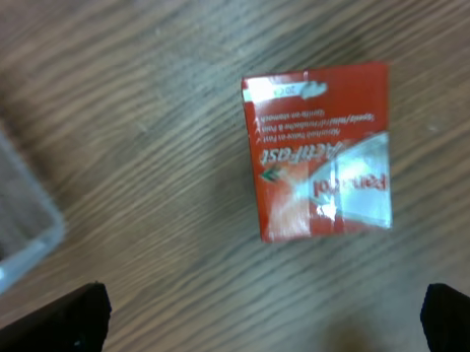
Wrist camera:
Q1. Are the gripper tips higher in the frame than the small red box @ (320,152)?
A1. no

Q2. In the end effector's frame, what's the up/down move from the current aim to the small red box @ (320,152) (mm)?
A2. up by 16 millimetres

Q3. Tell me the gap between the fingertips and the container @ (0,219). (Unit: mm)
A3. approx. 158 millimetres

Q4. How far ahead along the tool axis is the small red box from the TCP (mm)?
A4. approx. 83 millimetres

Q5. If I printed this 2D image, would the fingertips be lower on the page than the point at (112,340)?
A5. no

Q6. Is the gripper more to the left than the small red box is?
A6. yes

